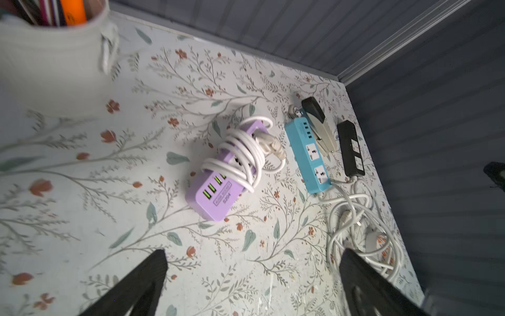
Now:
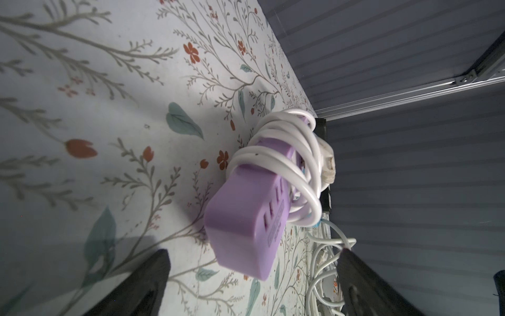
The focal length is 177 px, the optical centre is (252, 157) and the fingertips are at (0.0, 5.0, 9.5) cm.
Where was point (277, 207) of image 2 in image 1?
[220, 186]
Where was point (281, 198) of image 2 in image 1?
[225, 180]
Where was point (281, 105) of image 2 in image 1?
[264, 105]
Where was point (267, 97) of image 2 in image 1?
[244, 109]
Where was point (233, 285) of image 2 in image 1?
[228, 232]
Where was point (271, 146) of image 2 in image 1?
[221, 153]
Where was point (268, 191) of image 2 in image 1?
[206, 180]
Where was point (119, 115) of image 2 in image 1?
[147, 168]
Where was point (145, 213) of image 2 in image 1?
[166, 202]
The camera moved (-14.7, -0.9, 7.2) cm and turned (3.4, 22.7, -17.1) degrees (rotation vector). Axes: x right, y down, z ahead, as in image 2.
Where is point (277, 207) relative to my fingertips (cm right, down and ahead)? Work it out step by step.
Same point in image 1: (220, 186)
Lens distortion: small
With the camera's turn undone = (220, 186) rotated by (-3.4, -22.7, 17.1) degrees = (126, 179)
Parallax in x = 126 - 277 = -151 px
Pixels from centre = 126 - 252 = -126 px
Depth = (focal length × move right - pixels from centre × move ahead) / parallax = (177 × (-14.7) - (-126) × 7.2) / (-151) = (-2601.9 - (-907.2)) / (-151) = -1694.7 / (-151) = 11.2 cm
Right of the camera ≈ 1.6 cm
Down from the camera ≈ 2.9 cm
From the fingertips = (right, down, depth) - fingertips = (1.6, 2.9, 11.2) - (0.0, 5.0, 9.5) = (1.6, -2.1, 1.7) cm
Between the fingers? no
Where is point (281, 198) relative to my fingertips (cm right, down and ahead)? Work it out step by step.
Same point in image 1: (225, 180)
Lens distortion: small
With the camera's turn undone = (225, 180) rotated by (-3.4, -22.7, 17.1) degrees = (136, 173)
Parallax in x = 136 - 281 = -145 px
Pixels from centre = 136 - 252 = -116 px
Depth = (focal length × move right - pixels from centre × move ahead) / parallax = (177 × (-14.7) - (-116) × 7.2) / (-145) = (-2601.9 - (-835.2)) / (-145) = -1766.7 / (-145) = 12.2 cm
Right of the camera ≈ 2.0 cm
Down from the camera ≈ 2.6 cm
From the fingertips = (right, down, depth) - fingertips = (2.0, 2.6, 12.2) - (0.0, 5.0, 9.5) = (2.0, -2.4, 2.7) cm
Between the fingers? no
